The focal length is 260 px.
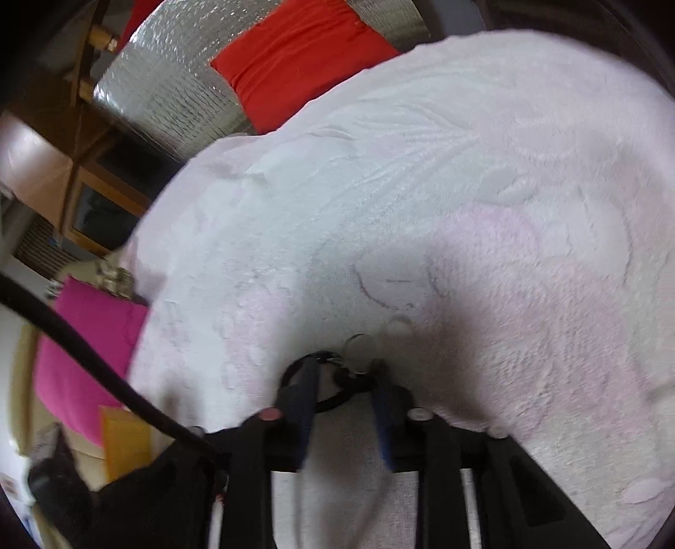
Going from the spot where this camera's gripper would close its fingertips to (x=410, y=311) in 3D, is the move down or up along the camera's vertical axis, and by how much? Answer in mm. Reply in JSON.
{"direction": "up", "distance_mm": 30}

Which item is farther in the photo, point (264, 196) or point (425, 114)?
point (264, 196)

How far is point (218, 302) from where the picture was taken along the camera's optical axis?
235 millimetres

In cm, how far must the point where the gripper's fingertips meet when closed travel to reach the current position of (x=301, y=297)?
5.8

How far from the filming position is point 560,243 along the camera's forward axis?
8.9cm

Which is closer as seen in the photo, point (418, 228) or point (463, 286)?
point (463, 286)

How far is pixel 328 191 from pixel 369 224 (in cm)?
6.9

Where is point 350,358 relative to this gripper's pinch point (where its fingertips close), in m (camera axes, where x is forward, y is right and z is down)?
(0.004, 0.003, -0.005)

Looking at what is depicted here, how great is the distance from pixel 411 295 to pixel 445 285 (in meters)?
0.018

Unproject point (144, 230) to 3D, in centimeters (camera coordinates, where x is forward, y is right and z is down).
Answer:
(48.7, -48.6, -16.5)

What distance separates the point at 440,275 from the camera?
120mm

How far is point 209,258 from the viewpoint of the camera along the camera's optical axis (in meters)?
0.302

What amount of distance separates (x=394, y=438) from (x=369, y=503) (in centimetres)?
6.0

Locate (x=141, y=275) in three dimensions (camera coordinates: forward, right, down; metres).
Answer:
(0.497, -0.494, -0.055)

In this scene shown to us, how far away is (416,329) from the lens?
0.119 metres

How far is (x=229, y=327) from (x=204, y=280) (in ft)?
0.378

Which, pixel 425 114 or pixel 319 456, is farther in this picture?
pixel 425 114

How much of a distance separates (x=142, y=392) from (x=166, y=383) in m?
0.129

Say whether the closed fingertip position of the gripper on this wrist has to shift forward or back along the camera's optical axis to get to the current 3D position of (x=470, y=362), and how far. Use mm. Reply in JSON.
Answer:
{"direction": "back", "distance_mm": 29}

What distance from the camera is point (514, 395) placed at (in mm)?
84

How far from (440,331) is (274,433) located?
8.2 centimetres

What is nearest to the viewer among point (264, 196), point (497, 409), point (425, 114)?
point (497, 409)

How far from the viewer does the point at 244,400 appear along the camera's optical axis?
0.567ft

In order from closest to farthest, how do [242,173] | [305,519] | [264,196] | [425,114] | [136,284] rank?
[305,519] < [425,114] < [264,196] < [242,173] < [136,284]

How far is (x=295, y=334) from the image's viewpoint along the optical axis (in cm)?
16.0

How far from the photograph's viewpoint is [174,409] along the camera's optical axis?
0.765 feet

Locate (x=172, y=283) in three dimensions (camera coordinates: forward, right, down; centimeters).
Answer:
(39.4, -30.5, -2.6)
